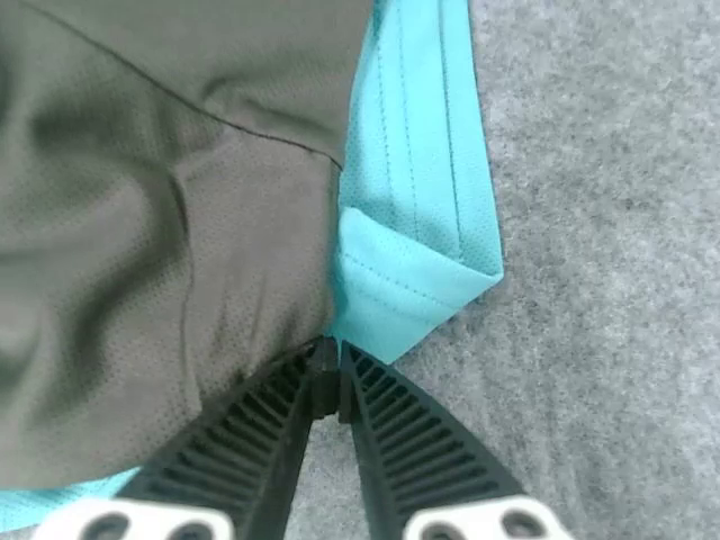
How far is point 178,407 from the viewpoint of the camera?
4.81 inches

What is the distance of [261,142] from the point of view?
0.140m

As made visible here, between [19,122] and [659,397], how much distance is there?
0.594 ft

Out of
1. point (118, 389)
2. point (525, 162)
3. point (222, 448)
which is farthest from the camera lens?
point (525, 162)

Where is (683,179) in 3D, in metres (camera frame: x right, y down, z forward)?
(0.086, -0.025, 0.141)

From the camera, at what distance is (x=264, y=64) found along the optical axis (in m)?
0.140

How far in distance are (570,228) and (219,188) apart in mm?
97

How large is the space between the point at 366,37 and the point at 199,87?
0.166 ft

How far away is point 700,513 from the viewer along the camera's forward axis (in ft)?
0.421

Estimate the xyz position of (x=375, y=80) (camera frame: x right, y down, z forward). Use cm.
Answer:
(0.1, -5.6, 14.9)

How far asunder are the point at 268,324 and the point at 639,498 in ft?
0.342

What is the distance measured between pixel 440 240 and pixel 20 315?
0.107 meters

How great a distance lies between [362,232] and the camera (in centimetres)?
12.7

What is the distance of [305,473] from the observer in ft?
0.435

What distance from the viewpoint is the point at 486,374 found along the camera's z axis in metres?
0.135

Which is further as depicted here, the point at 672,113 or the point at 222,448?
the point at 672,113

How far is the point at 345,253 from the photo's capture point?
5.13 inches

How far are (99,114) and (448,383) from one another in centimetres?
11.7

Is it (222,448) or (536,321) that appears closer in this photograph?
(222,448)

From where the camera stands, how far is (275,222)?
0.442 ft

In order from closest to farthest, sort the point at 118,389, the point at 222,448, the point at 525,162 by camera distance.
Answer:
the point at 222,448
the point at 118,389
the point at 525,162

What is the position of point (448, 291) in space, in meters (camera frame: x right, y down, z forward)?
(0.020, 0.006, 0.131)
